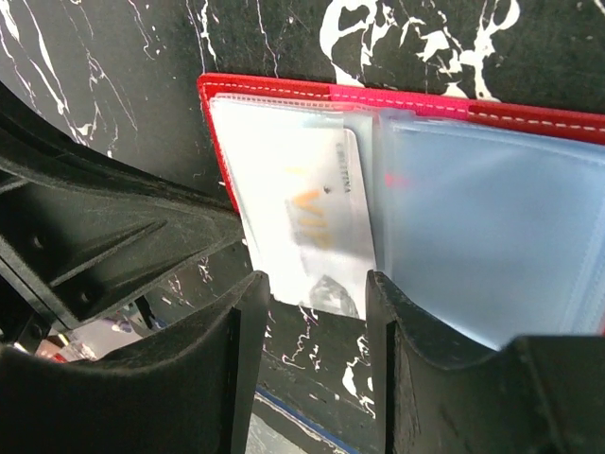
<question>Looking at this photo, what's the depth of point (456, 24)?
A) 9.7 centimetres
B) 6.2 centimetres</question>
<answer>A</answer>
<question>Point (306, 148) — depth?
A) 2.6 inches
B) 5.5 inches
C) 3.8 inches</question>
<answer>B</answer>
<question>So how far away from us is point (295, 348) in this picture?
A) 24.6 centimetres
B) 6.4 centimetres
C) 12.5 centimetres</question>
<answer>A</answer>
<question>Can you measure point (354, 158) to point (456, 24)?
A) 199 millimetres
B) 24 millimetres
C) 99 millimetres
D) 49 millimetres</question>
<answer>D</answer>
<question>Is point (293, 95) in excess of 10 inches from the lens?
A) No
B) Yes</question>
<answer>A</answer>
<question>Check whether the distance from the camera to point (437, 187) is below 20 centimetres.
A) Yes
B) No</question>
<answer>A</answer>
